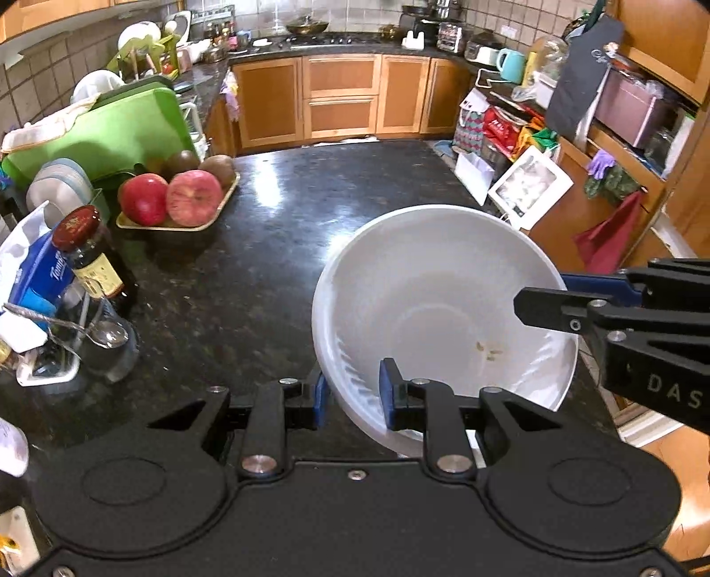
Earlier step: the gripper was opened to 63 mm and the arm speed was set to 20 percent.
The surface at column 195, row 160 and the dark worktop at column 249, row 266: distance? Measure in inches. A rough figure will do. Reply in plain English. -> Taking depth into account, the surface at column 195, row 160 and the dark worktop at column 249, row 266 are 10 in apart.
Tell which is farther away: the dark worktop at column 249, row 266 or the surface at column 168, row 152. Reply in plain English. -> In terms of distance to the camera, between the dark worktop at column 249, row 266 and the surface at column 168, row 152 the larger belongs to the surface at column 168, row 152.
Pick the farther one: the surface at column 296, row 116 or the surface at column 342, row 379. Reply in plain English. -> Of the pair the surface at column 296, row 116 and the surface at column 342, row 379, the one farther out is the surface at column 296, row 116.
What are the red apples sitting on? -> A shallow tray
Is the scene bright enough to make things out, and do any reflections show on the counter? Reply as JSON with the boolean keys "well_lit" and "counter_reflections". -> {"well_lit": true, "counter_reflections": true}
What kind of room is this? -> A kitchen
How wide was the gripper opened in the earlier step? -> 63 mm
